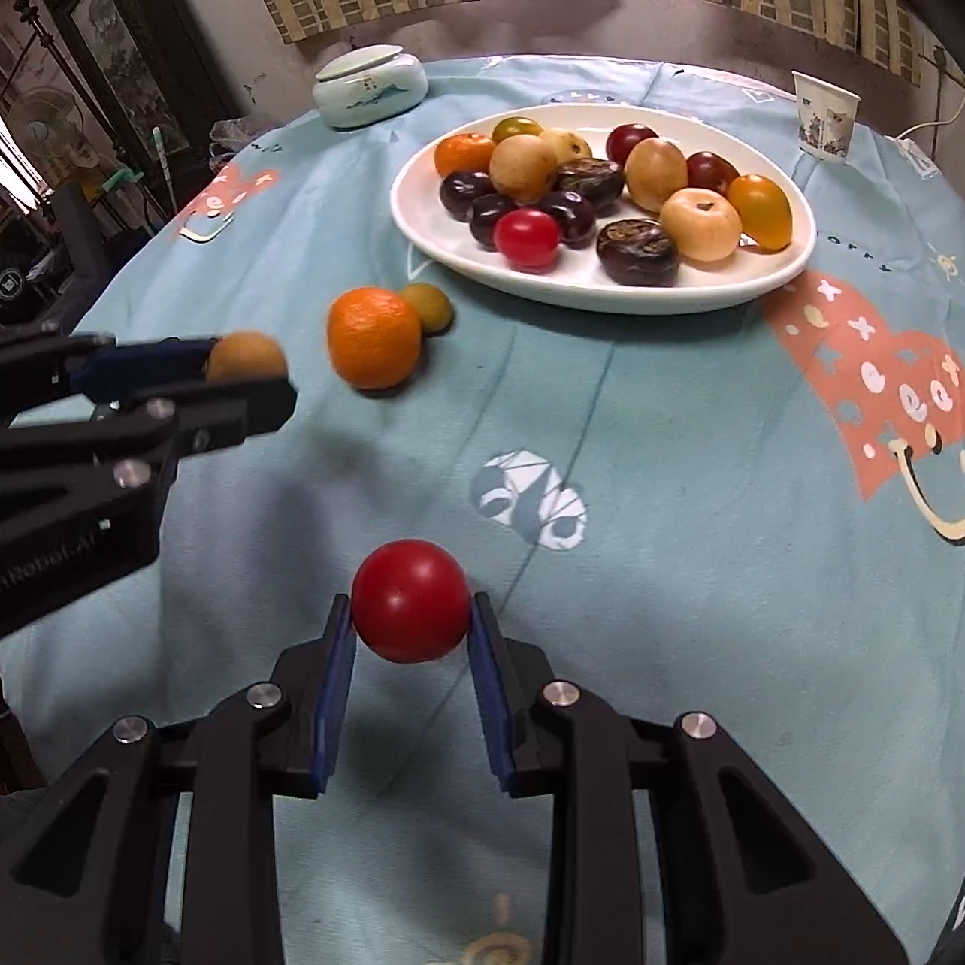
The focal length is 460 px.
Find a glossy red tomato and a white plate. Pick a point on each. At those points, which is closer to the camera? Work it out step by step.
Glossy red tomato: at (409, 598), depth: about 10.4 cm
White plate: at (480, 266), depth: about 17.7 cm
Depths: 10.4 < 17.7
Closer: glossy red tomato
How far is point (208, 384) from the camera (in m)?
0.107
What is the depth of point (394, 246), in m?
0.255
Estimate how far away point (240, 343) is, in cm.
12.7
